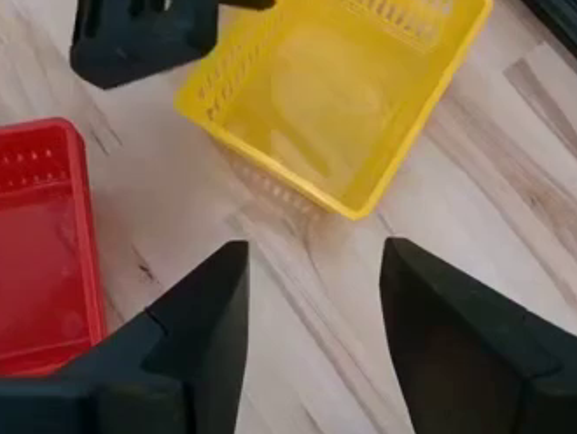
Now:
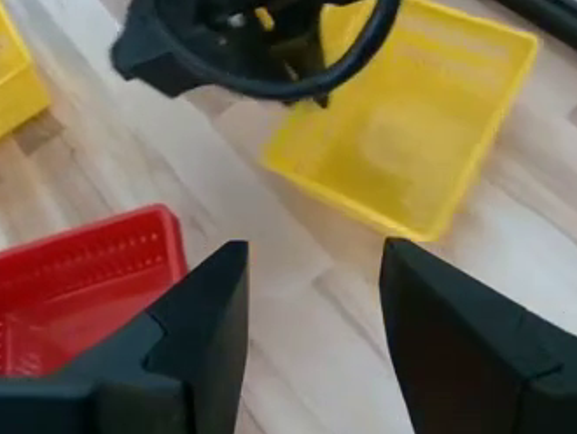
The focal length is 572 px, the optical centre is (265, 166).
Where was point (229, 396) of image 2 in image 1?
on the gripper
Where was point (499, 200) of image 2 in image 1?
[428, 151]
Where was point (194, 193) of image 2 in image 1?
[95, 98]
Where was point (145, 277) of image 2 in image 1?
[36, 193]
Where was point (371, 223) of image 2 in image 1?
[299, 161]
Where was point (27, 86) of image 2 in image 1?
out of view
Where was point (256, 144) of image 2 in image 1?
hidden
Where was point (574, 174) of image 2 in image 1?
[502, 134]
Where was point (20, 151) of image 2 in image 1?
out of view
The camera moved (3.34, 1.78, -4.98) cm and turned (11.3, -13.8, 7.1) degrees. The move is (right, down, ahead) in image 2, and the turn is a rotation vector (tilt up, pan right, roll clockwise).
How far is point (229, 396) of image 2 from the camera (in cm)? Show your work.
In image 1: it moves with the camera, so can't triangulate
Depth ≈ 8.5 cm
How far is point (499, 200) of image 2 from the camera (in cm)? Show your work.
In image 1: (428, 151)
Lens distortion: small
Corrected for the turn = (428, 151) rotated by (-11.3, 13.8, -7.1) degrees = (598, 238)
Disparity in x = 598 − 499 = 99 px
Pixels from centre = 598 − 265 = 333 px
Depth = (focal length × move right − pixels from centre × move ahead) ÷ disparity = (572 × 3.34 − 333 × (-4.98)) ÷ 99 = (1910.48 − (-1658.34)) ÷ 99 = 3568.82 ÷ 99 = 36.0 cm
